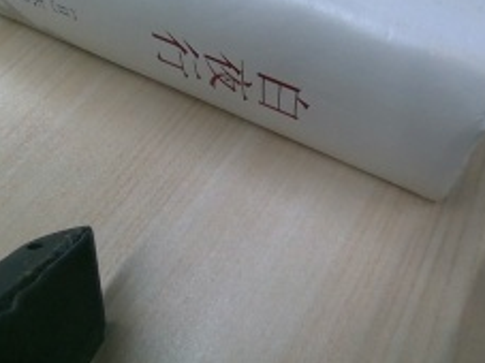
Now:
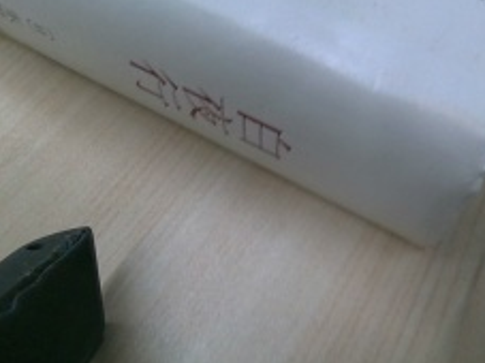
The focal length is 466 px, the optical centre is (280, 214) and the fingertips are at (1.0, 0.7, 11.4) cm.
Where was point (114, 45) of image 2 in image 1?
[138, 18]
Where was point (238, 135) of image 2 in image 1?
[256, 99]
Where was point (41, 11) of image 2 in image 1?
out of view
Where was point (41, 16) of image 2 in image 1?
out of view
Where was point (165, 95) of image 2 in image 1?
[186, 65]
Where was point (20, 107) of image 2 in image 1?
[34, 94]
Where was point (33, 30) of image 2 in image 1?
[55, 12]
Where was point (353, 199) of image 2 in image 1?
[364, 157]
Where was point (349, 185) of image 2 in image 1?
[360, 142]
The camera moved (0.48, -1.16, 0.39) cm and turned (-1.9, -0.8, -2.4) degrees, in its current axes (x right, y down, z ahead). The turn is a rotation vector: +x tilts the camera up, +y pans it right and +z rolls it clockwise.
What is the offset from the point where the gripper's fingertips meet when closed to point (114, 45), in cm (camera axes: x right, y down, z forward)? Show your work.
Match in image 1: (138, 18)
Lens distortion: small
Without the rotation = (138, 18) rotated by (1.9, 0.8, 2.4) degrees = (152, -5)
Parallax in y = -5 - 45 = -50 px
Pixels from centre = -5 - 214 = -219 px
Depth = (focal length * move down - pixels from centre * move ahead) / parallax = (466 * (-1.16) - (-219) * 0.39) / (-50) = (-540.56 - (-85.41)) / (-50) = -455.15 / (-50) = 9.1 cm
Right of the camera = (x - centre x) * depth / focal length = (114 - 280) * 9.1 / 466 = -3.2 cm
Down from the camera = (y - centre y) * depth / focal length = (45 - 214) * 9.1 / 466 = -3.3 cm
Offset = (right, down, depth) - fingertips = (-3.2, -3.3, 9.1) - (1.0, 0.7, 11.4) = (-4.2, -4.0, -2.3) cm
Would closing now pinch that exact spot? no
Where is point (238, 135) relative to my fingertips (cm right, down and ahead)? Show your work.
Match in image 1: (256, 99)
Lens distortion: small
Without the rotation = (256, 99) rotated by (1.9, 0.8, 2.4) degrees = (268, 82)
Parallax in y = 82 - 135 = -53 px
Pixels from centre = 82 - 214 = -132 px
Depth = (focal length * move down - pixels from centre * move ahead) / parallax = (466 * (-1.16) - (-132) * 0.39) / (-53) = (-540.56 - (-51.48)) / (-53) = -489.08 / (-53) = 9.2 cm
Right of the camera = (x - centre x) * depth / focal length = (238 - 280) * 9.2 / 466 = -0.8 cm
Down from the camera = (y - centre y) * depth / focal length = (135 - 214) * 9.2 / 466 = -1.6 cm
Offset = (right, down, depth) - fingertips = (-0.8, -1.6, 9.2) - (1.0, 0.7, 11.4) = (-1.8, -2.3, -2.2) cm
Would closing now pinch that exact spot? no
